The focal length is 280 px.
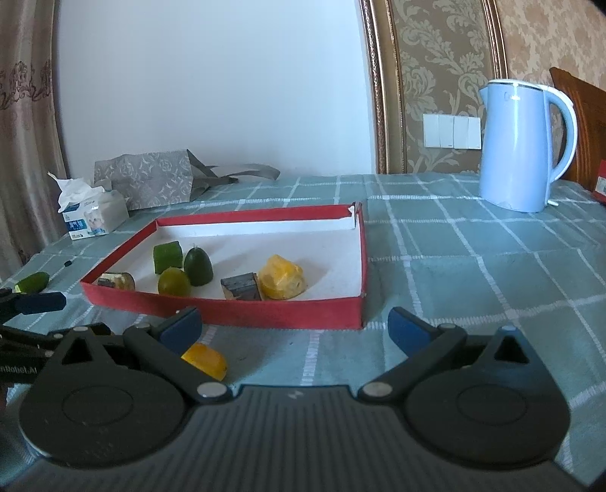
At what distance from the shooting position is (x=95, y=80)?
77.1cm

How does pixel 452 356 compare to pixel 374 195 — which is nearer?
pixel 452 356

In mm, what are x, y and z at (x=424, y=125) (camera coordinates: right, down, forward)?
(336, -298, 634)

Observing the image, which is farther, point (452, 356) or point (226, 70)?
point (226, 70)

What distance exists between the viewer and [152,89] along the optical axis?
774 mm

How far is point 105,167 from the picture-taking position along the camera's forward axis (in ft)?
1.87

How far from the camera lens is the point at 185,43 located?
69.7cm

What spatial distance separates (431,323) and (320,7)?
0.84 metres

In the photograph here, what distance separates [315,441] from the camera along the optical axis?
4.1cm

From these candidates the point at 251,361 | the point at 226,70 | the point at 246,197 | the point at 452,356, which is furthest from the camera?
the point at 226,70

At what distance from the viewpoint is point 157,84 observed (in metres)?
0.77

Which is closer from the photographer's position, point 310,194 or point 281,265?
point 281,265

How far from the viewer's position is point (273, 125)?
0.79 metres

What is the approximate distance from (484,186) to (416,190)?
13.9 centimetres

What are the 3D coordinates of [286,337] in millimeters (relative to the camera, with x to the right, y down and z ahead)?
(-7, 79, 221)

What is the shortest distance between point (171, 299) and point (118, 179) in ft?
1.62

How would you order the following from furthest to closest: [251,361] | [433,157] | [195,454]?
[433,157] → [251,361] → [195,454]

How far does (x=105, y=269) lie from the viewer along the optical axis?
30.8 centimetres

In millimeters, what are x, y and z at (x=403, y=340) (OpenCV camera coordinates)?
(45, 42, 106)

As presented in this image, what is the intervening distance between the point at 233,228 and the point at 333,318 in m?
0.24

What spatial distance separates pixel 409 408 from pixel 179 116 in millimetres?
965

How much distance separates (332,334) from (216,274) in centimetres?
15.9

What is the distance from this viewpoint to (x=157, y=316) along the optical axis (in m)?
0.25
